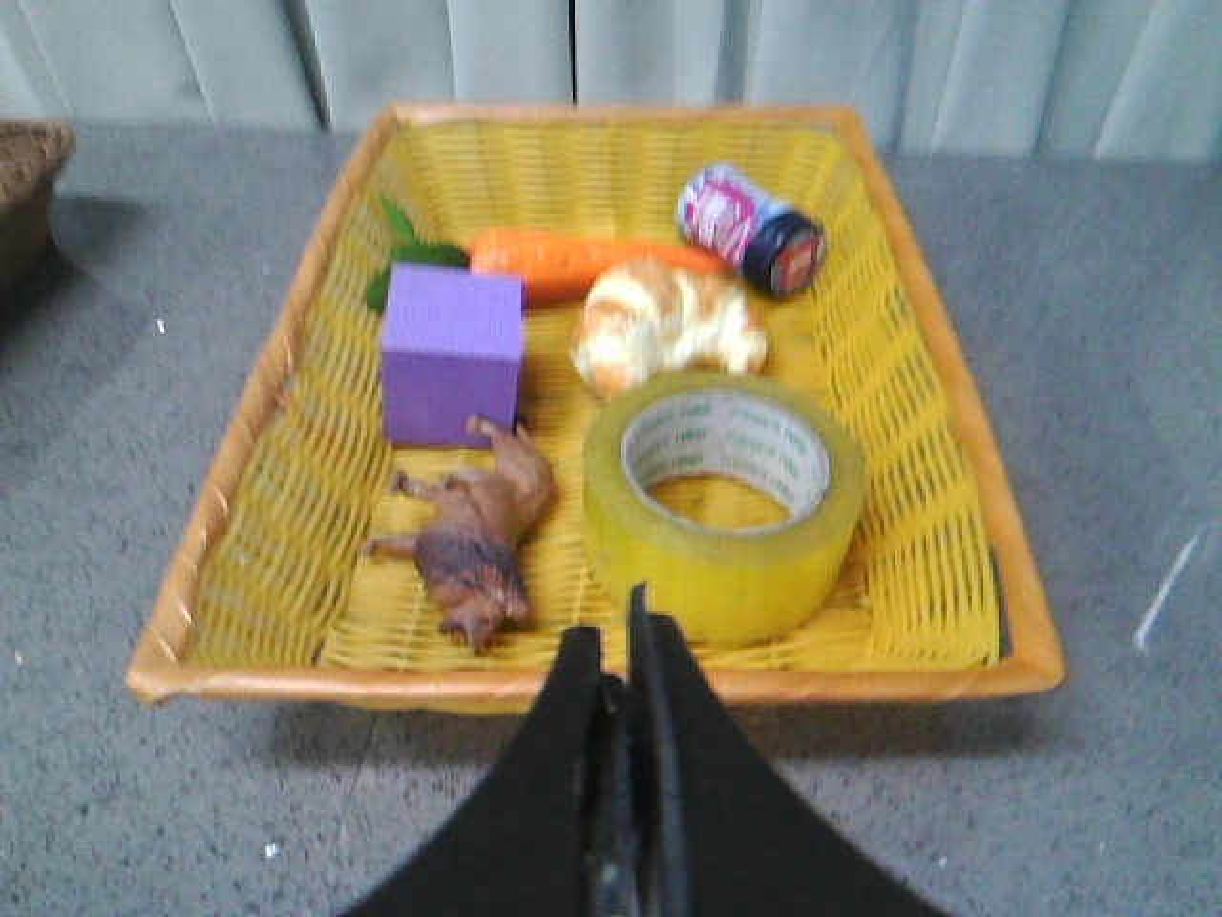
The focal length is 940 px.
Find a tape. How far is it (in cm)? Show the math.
Position in the image: (736, 583)
Edges: (585, 508), (860, 508)
Apparent size = 860 - 585 = 275 px
Real size ≈ 10.3 cm
Distance = focal length × real size / apparent size = 940 × 10.3 / 275 = 35.2 cm
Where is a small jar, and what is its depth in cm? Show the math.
Position in the image: (732, 218)
Edges: (686, 189), (816, 273)
Apparent size = √((816 - 686)² + (273 - 189)²) = 155 px
Real size ≈ 8.6 cm
Distance = focal length × real size / apparent size = 940 × 8.6 / 155 = 52.2 cm
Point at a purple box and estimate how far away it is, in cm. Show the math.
Position in the image: (451, 339)
Edges: (444, 445), (460, 270)
Apparent size = √((460 - 444)² + (445 - 270)²) = 176 px
Real size ≈ 8.2 cm
Distance = focal length × real size / apparent size = 940 × 8.2 / 176 = 43.8 cm
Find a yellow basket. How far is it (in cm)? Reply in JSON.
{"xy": [273, 610], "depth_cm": 34.2}
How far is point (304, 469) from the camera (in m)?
0.389
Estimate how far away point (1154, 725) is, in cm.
34.7
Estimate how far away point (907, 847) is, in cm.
31.5
